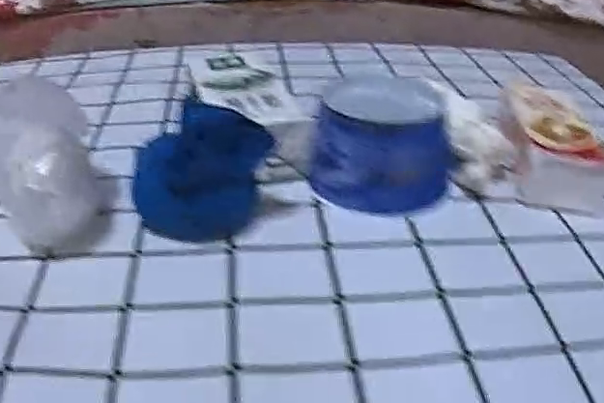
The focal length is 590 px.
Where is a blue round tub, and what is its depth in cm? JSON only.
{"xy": [380, 158], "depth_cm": 28.2}
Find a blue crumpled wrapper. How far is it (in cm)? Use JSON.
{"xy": [201, 177], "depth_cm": 26.1}
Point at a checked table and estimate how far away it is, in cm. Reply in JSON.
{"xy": [298, 365], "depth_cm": 22.1}
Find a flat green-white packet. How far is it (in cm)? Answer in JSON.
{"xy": [240, 80], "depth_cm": 35.1}
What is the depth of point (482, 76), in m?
0.476
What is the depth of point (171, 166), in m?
0.260
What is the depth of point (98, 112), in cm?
40.5
